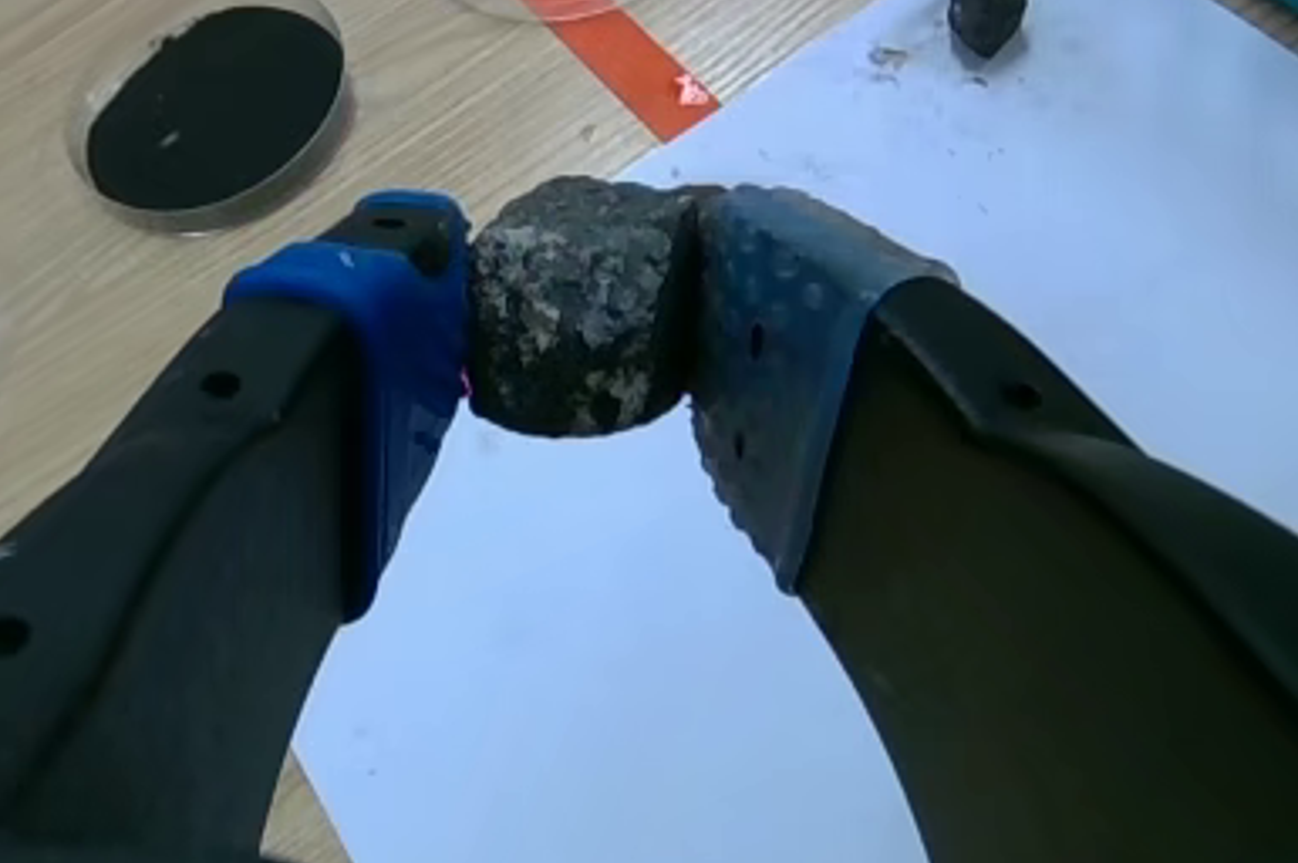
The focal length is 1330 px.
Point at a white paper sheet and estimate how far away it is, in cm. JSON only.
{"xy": [1124, 268], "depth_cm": 31.2}
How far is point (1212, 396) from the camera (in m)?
0.291
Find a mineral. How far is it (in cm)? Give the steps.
Position in the image: (568, 291)
Opposite edges: (567, 436), (595, 181)
Size in the image = sqrt((595 - 567)^2 + (436 - 181)^2) = 257 px
True size: about 2.8 cm
Distance = focal length * true size / size in the image = 1330 * 2.8 / 257 = 14.5 cm
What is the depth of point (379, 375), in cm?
11.8
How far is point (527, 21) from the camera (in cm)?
39.4
